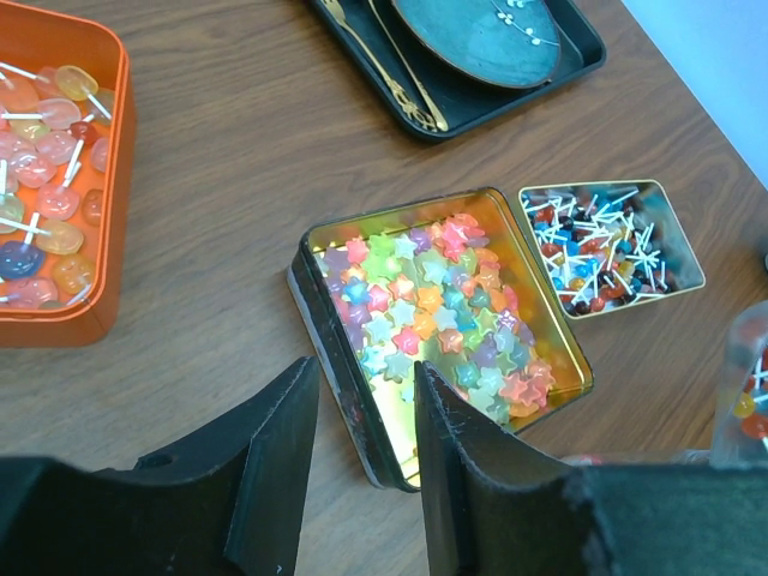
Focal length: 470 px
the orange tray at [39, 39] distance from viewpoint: 28.0 cm
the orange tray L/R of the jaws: left
